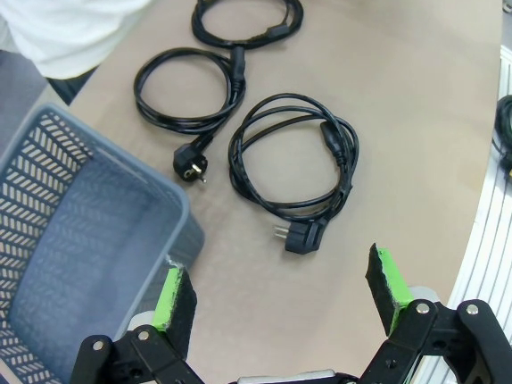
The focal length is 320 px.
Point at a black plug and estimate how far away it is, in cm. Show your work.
Location: (301, 237)
Endpoints: (300, 222), (305, 254)
Size in pixels = √((305 − 300)² + (254 − 222)²) = 32 px
Physical size ≈ 3.4 cm
Distance = focal length × physical size ÷ size in pixels = 320 × 3.4 ÷ 32 = 34.0 cm
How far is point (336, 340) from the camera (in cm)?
33.4
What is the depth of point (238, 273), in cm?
35.2
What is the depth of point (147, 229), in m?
0.359
